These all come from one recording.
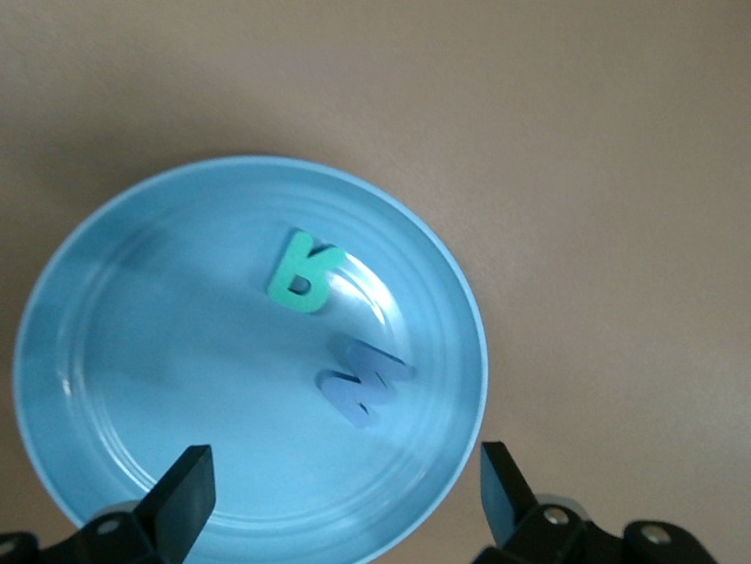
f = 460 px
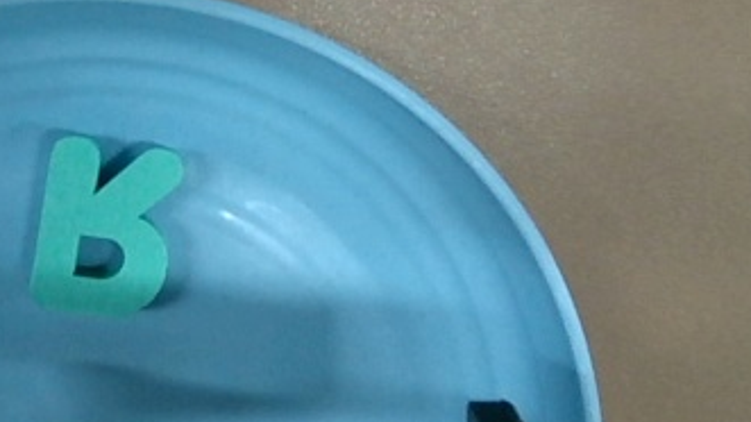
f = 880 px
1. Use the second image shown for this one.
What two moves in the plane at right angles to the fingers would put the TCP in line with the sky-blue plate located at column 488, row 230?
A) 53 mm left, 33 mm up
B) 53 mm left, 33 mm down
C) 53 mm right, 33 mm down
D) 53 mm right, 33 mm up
D
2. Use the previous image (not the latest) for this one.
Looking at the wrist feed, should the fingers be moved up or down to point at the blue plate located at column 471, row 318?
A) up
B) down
A
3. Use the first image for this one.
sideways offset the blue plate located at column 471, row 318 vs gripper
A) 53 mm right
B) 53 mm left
A
